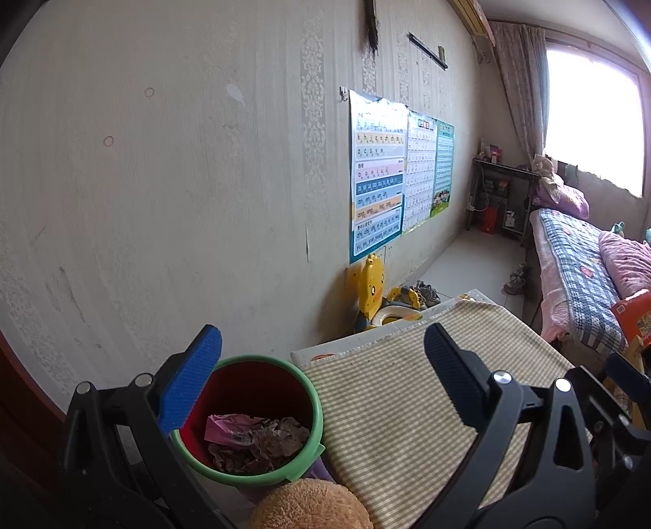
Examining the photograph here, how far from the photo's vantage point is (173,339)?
1.539 ft

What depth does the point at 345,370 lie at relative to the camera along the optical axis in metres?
0.424

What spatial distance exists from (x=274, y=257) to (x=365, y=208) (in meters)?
0.394

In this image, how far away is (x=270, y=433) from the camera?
305 mm

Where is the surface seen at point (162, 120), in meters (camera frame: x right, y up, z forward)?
(-0.282, 0.236, 0.323)

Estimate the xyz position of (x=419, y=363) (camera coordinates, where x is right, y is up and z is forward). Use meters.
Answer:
(0.182, -0.206, 0.422)

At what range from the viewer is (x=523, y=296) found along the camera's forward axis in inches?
47.38

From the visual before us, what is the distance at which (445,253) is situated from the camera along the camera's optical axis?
1.813m

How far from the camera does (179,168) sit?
1.257ft

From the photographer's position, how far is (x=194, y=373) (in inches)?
3.22

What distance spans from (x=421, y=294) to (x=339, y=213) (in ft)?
2.503

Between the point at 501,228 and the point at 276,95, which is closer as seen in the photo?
the point at 276,95

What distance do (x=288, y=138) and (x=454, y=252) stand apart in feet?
5.687

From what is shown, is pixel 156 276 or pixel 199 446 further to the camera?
pixel 156 276

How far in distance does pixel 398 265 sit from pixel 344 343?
80.8 cm

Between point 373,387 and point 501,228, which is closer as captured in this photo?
point 373,387

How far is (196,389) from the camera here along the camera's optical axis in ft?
0.263
